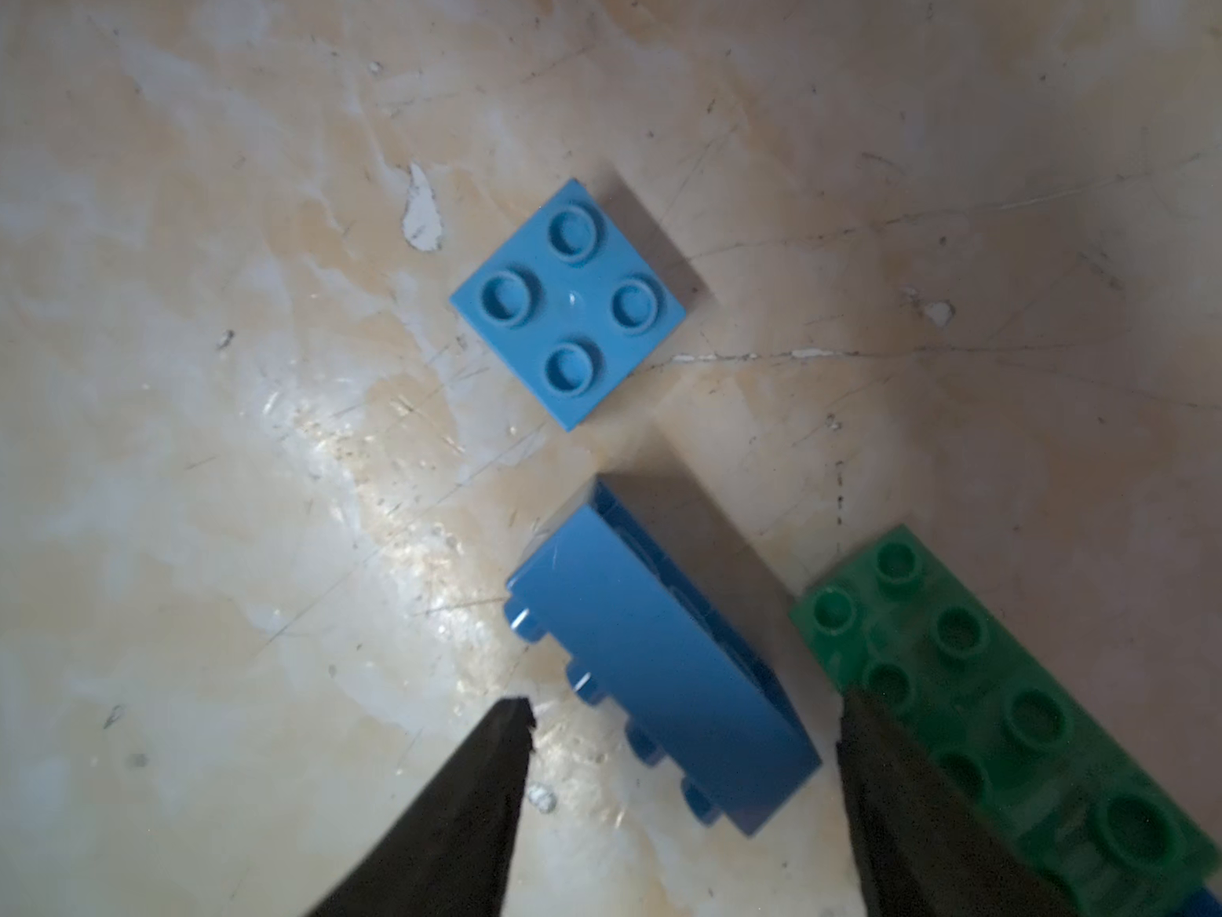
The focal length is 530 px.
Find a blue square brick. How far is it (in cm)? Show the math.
Location: (571, 306)
Endpoints: (506, 364), (632, 247)
Size in the image = √((632 − 506)² + (364 − 247)²) = 172 px
Actual size ≈ 3.1 cm
Depth = focal length × actual size ÷ size in the image = 530 × 3.1 ÷ 172 = 9.6 cm
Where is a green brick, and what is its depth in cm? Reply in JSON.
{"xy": [901, 633], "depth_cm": 10.4}
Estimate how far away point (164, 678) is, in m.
0.113
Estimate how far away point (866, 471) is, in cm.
12.8
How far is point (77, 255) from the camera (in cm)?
10.5
